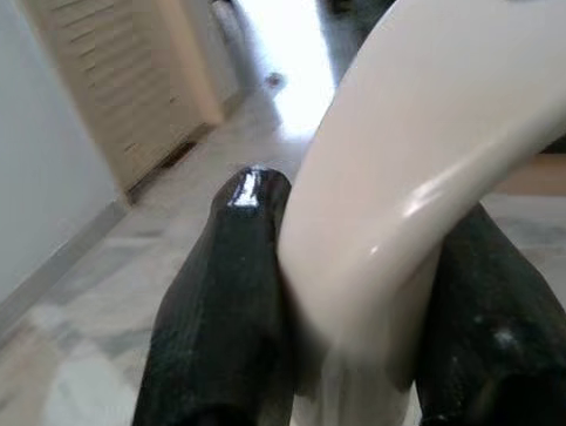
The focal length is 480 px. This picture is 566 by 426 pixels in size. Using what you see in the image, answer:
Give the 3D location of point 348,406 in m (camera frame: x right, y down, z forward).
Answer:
(0.010, 0.028, 0.071)

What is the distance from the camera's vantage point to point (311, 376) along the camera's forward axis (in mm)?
68

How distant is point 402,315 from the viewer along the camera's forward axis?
0.201 feet

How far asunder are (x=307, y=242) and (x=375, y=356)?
0.018 m

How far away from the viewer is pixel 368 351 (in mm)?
63

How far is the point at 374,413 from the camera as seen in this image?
7.3cm

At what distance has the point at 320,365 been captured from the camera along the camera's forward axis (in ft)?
0.216

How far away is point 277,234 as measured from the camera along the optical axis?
0.222ft

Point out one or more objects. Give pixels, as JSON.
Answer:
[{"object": "white dustpan handle", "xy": [435, 142]}]

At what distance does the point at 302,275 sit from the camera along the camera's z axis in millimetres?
62

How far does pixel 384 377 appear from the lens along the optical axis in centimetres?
6.7

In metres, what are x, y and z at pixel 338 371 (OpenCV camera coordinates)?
(0.008, 0.022, 0.066)
